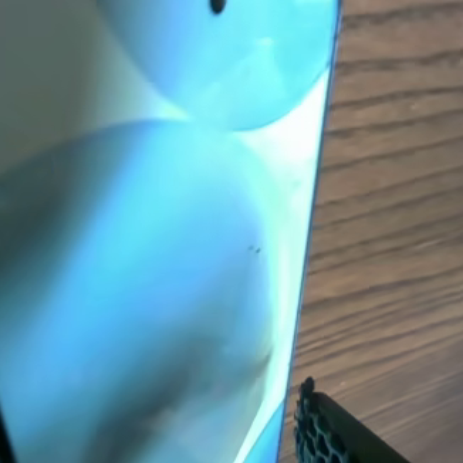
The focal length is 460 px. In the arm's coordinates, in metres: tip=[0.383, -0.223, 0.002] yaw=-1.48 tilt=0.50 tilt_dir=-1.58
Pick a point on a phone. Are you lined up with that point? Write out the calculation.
Phone: at (91, 121)
Where the gripper would land: (183, 411)
Error right in the picture: about -0.013 m
Error up in the picture: about 0.061 m
Picture right, in the arm's axes = (cos(yaw), sin(yaw)) = (cos(-1.48), sin(-1.48)) = (0.091, -0.996)
Picture up, in the arm's axes = (-sin(yaw), cos(yaw)) = (0.996, 0.091)
Move = error right * picture right + error up * picture up = -0.013 * (0.091, -0.996) + 0.061 * (0.996, 0.091) = (0.060, 0.018) m
New position = tip + move = (0.383, -0.223) + (0.060, 0.018) = (0.443, -0.205) m
Length of the move = sqrt(0.060^2 + 0.018^2) = 0.063 m
Lined up (within 0.02 m)? 0.063 >= 0.02, so no
